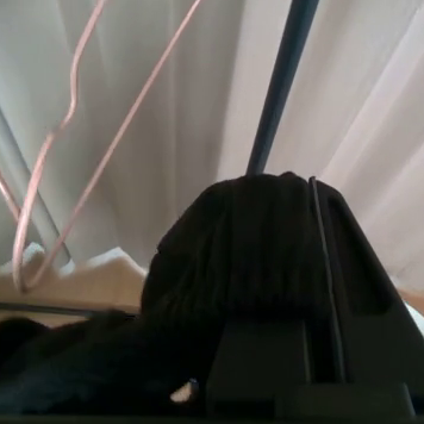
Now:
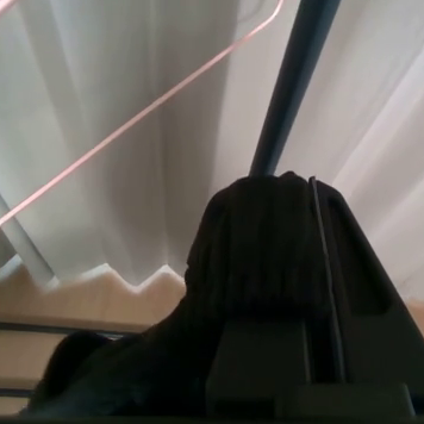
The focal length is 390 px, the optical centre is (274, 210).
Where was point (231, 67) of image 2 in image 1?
[240, 47]
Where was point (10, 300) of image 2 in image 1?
[27, 284]
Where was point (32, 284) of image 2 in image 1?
[50, 268]
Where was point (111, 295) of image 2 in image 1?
[122, 279]
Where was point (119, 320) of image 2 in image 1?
[130, 304]
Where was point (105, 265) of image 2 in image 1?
[117, 248]
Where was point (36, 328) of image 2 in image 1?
[52, 309]
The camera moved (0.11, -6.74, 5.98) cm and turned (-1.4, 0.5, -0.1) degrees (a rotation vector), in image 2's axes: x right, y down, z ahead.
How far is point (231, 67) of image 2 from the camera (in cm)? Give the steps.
In image 1: (240, 47)
Lens distortion: small
Without the rotation = (240, 47) rotated by (1.4, -0.5, 0.1) degrees = (236, 35)
Shift in y = 35 - 67 = -32 px
Pixels from centre = 35 - 210 = -175 px
Depth = (focal length * move down - pixels from centre * move ahead) / shift = (390 * (-6.74) - (-175) * 5.98) / (-32) = (-2628.6 - (-1046.5)) / (-32) = -1582.1 / (-32) = 49.4 cm
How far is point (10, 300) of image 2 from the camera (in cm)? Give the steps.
In image 1: (27, 284)
Lens distortion: too large to triangulate
Depth ~ 110.4 cm
